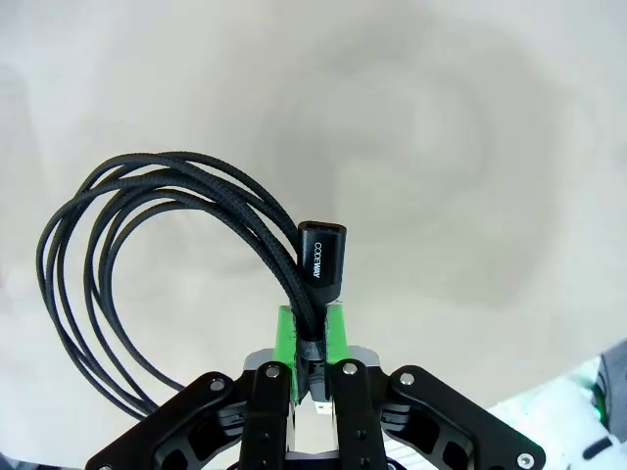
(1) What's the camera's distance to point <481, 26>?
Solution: About 23.4 centimetres
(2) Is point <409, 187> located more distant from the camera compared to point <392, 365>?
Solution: Nope
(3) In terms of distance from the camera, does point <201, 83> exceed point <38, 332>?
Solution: Nope
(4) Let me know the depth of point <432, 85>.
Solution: About 24.9 centimetres
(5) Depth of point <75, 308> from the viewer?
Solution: About 29.4 centimetres
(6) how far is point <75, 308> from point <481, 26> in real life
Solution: About 45.1 centimetres
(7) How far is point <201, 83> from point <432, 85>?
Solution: About 17.8 centimetres
